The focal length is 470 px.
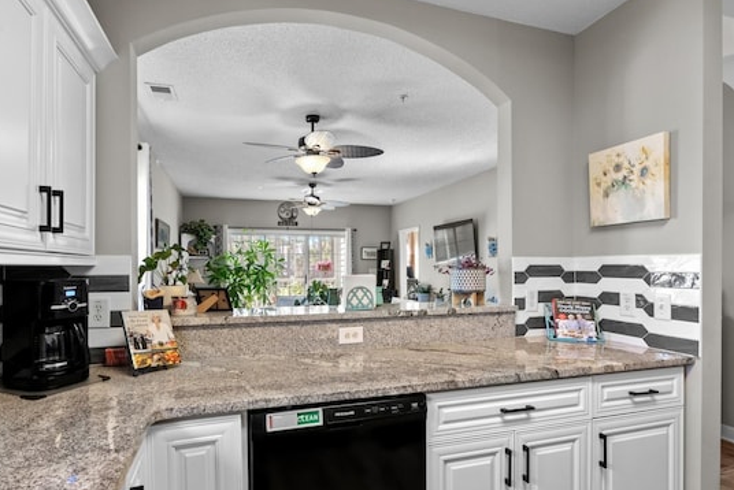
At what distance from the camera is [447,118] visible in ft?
13.7

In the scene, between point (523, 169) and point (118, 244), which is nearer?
point (118, 244)

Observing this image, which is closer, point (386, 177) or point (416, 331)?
point (416, 331)

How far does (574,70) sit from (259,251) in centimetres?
222

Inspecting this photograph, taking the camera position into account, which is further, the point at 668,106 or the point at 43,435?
the point at 668,106

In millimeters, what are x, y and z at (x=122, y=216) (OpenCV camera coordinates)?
(-987, -112, 1868)

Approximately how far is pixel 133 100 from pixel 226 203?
22.3 ft

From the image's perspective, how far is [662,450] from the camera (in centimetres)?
199

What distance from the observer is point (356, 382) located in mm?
1582

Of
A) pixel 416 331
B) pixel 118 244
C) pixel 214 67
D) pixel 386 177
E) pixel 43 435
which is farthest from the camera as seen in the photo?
pixel 386 177

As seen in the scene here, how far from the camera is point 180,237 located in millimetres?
7629

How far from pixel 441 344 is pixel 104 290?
1.51 meters

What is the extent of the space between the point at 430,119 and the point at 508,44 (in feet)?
5.40

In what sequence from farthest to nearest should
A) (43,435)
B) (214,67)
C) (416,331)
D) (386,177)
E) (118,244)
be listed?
1. (386,177)
2. (214,67)
3. (416,331)
4. (118,244)
5. (43,435)

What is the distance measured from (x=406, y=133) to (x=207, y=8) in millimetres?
2754

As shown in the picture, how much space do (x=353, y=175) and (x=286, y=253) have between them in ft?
10.3

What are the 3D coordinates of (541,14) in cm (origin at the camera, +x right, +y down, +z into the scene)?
(90, -119, 249)

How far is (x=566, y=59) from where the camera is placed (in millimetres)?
2691

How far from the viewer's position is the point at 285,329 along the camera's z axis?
206cm

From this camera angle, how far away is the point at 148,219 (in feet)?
12.8

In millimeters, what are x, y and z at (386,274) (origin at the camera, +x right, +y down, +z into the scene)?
(392, 596, 9419)

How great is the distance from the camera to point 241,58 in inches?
114

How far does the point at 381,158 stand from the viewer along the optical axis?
5.57 metres
